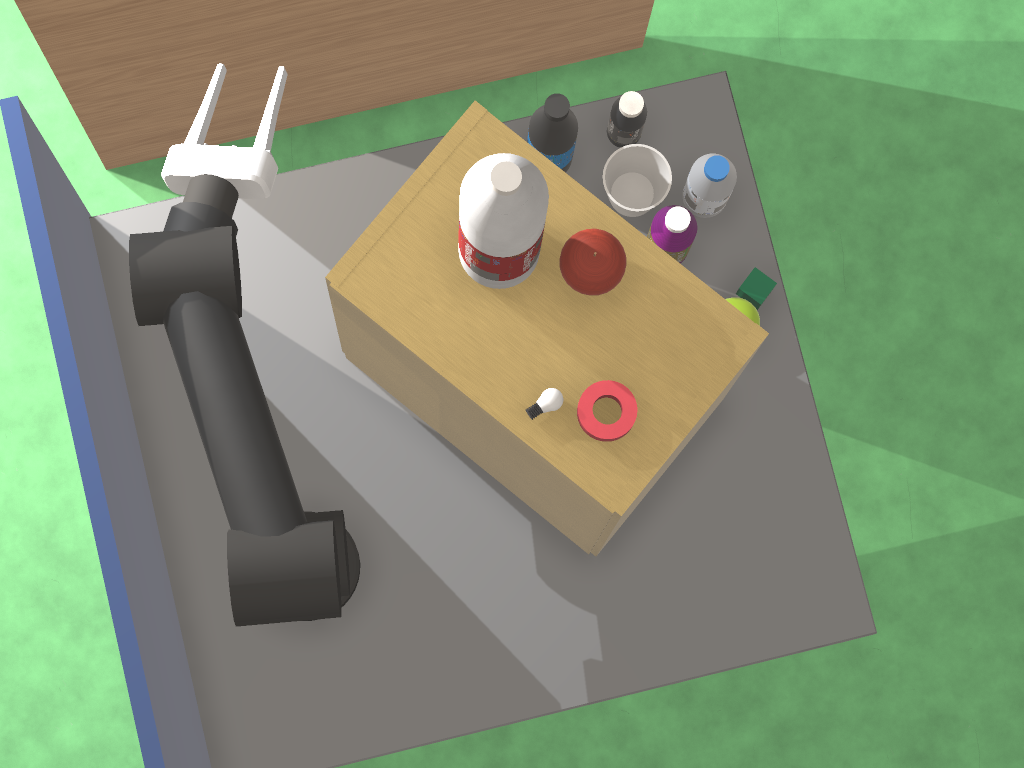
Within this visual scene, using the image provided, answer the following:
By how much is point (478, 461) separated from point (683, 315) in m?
0.47

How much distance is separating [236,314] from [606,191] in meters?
0.60

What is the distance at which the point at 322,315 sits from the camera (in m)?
3.06

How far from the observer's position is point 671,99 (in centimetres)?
311.5

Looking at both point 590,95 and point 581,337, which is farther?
point 590,95

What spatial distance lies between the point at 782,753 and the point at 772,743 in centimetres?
2.1

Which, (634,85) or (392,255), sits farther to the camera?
(634,85)

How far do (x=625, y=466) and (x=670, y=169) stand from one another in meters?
0.56

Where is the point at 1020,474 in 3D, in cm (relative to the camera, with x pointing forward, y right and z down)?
(374.9, 78.4, 14.0)

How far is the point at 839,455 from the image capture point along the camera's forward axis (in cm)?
374.6

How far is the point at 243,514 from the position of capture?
8.245 feet

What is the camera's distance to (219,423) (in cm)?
253.6

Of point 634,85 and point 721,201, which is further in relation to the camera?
point 634,85

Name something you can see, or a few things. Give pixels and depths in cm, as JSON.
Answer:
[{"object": "bulb", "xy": [546, 403], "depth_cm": 257.5}, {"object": "bottle", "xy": [554, 131], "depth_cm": 292.2}]

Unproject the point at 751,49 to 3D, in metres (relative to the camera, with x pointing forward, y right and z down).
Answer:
(3.851, 0.379, -0.530)

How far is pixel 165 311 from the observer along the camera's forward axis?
101.76 inches

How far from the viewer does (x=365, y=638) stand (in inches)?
117.72

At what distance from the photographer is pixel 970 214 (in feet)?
12.52
